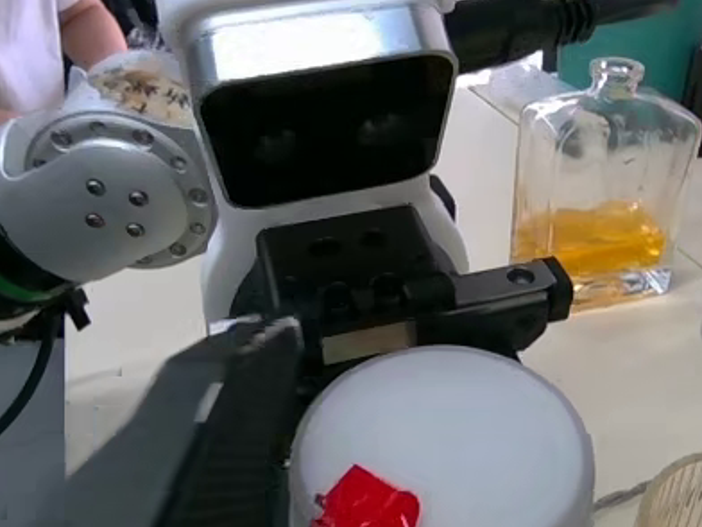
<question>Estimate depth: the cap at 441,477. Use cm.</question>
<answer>8 cm.</answer>
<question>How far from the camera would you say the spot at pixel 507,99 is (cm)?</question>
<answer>Looks like 71 cm.</answer>
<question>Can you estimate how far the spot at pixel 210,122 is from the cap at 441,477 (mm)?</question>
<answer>Estimated: 62 mm.</answer>
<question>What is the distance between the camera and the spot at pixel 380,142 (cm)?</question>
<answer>Approximately 12 cm.</answer>
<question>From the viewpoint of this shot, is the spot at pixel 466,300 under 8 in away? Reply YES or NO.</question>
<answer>YES</answer>
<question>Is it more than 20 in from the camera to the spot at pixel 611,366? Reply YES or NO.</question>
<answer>NO</answer>
